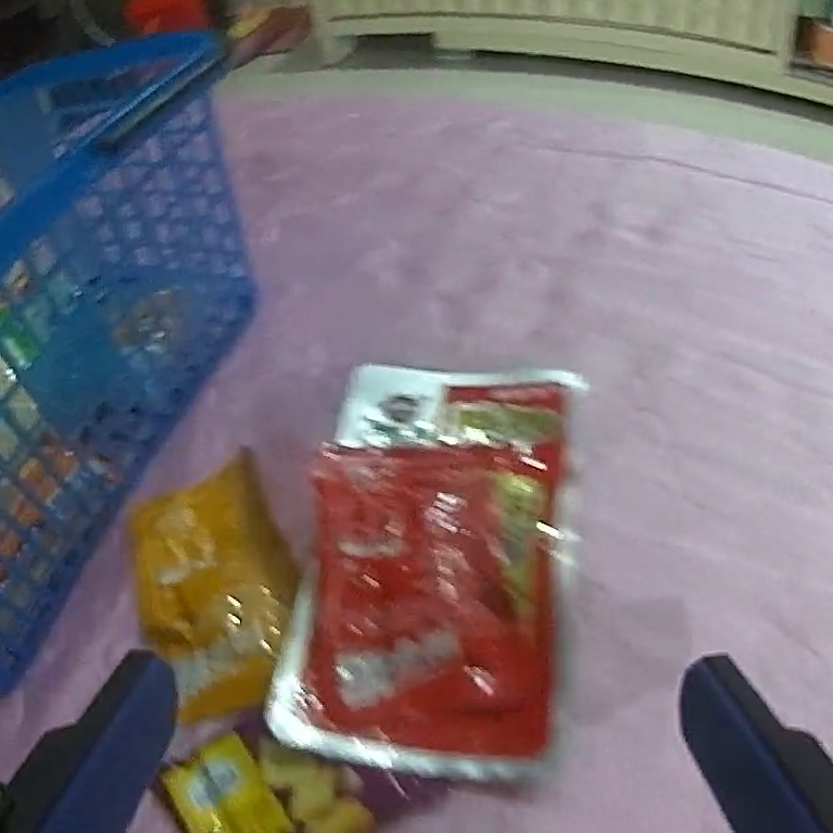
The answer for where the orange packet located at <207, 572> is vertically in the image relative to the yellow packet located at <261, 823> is up.
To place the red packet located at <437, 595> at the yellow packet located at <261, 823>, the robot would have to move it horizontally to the left in the image.
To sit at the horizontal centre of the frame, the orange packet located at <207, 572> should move right.
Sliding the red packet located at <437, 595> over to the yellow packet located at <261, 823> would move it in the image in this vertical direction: down.
